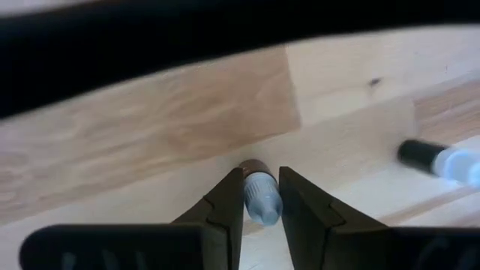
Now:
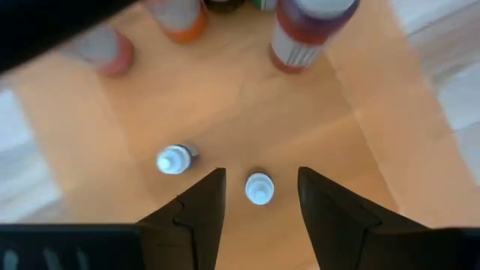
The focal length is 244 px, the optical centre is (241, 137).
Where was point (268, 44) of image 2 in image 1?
out of view
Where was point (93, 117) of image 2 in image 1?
out of view
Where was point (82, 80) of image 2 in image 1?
out of view
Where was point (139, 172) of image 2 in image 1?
out of view
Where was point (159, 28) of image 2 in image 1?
out of view
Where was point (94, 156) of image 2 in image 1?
out of view
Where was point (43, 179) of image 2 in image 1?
out of view
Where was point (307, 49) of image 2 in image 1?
out of view
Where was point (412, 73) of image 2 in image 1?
out of view
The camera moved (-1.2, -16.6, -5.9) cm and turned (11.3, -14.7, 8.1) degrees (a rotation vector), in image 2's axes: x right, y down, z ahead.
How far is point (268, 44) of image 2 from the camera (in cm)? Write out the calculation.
In image 1: out of view, so can't triangulate
Depth ~ 17.8 cm
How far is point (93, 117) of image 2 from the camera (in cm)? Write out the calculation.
In image 1: out of view, so can't triangulate
Depth ~ 18.7 cm
